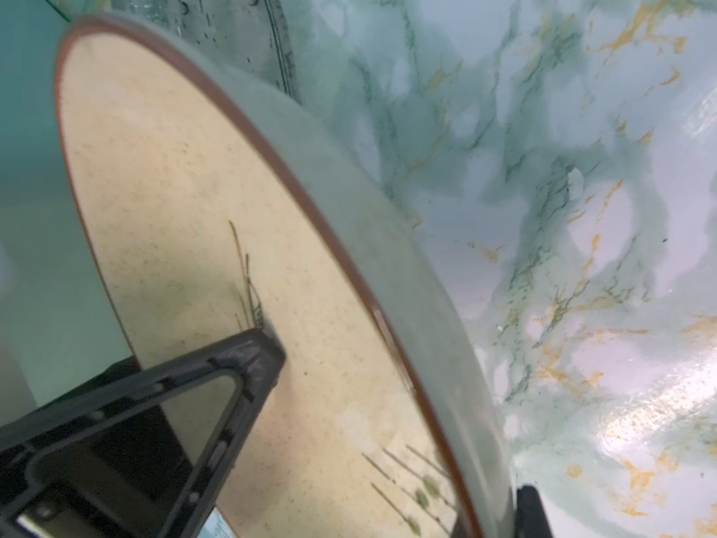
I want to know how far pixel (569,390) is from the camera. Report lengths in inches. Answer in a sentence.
From the viewpoint of this photo, pixel (569,390) is 7.0 in away.

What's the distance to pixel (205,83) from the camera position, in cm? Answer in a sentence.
From the viewpoint of this photo, pixel (205,83) is 7.4 cm away.

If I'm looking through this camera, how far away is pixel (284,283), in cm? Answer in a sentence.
Seen from the camera, pixel (284,283) lies at a depth of 13.7 cm.

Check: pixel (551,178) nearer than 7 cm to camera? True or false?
False.

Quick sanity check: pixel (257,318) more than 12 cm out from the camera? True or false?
True.

